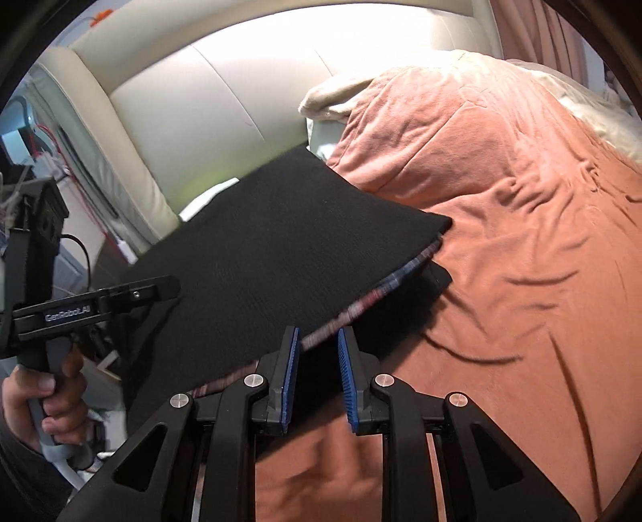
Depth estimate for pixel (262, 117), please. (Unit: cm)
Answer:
51.5cm.
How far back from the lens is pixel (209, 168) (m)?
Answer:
0.526m.
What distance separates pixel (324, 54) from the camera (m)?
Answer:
0.492m.
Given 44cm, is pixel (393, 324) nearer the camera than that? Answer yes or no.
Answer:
Yes.
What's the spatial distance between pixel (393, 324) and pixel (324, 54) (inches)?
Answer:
26.3in.
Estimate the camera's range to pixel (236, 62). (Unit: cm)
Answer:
42.6cm.
